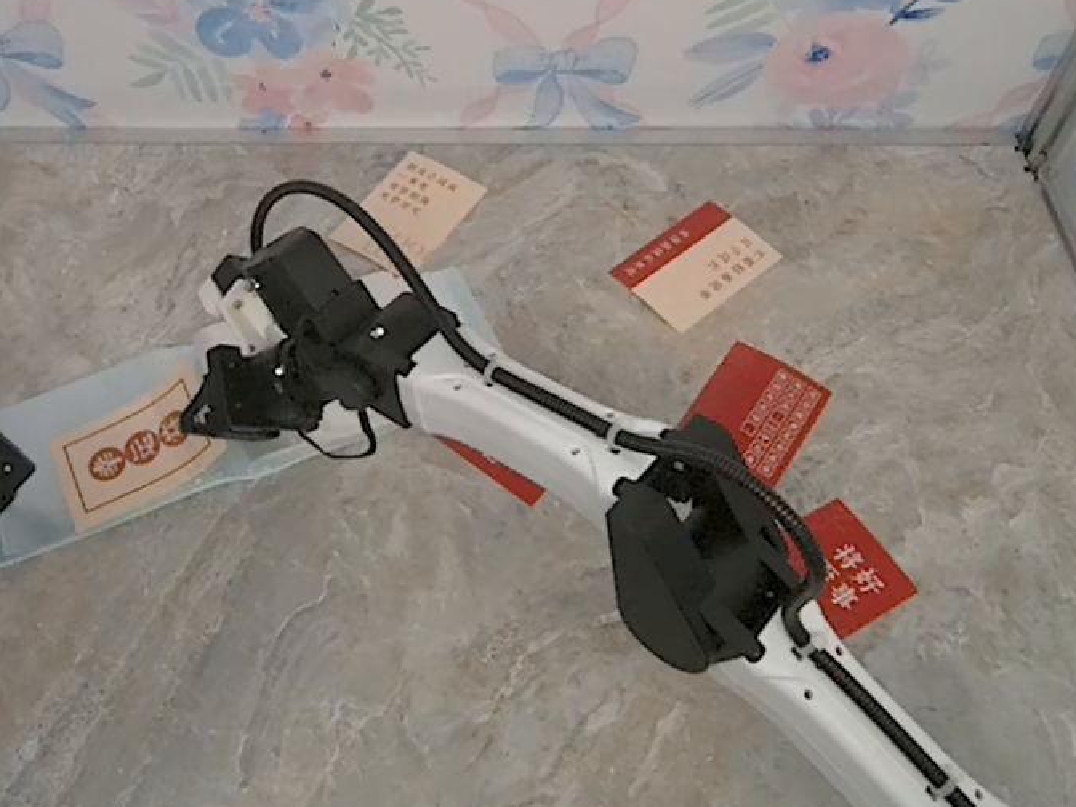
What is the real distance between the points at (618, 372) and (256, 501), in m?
0.335
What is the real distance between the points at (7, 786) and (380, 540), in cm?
32.0
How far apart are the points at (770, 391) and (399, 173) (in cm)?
41.3
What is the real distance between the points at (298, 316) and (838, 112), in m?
0.708
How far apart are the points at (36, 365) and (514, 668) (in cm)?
48.6
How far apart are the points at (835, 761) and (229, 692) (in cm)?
42.5
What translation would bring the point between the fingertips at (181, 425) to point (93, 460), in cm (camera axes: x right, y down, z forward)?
-7.4, 3.0, 0.5
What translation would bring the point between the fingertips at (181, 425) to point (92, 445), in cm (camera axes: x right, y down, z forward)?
-7.7, 1.9, 1.3
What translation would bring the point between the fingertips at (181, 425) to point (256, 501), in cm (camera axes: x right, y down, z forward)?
6.3, 6.1, -1.1
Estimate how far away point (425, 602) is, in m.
0.924
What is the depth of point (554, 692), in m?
0.879
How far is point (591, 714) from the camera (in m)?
0.868
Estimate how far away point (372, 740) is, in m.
0.858
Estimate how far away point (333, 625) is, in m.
0.911
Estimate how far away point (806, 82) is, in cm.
121.7
